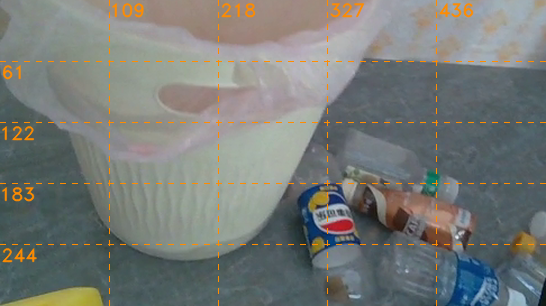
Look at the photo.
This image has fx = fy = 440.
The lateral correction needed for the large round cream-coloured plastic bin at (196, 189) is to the left.
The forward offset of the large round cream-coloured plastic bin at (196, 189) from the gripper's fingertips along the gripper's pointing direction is 225 mm.
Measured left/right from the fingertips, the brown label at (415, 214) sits 113 mm to the right.
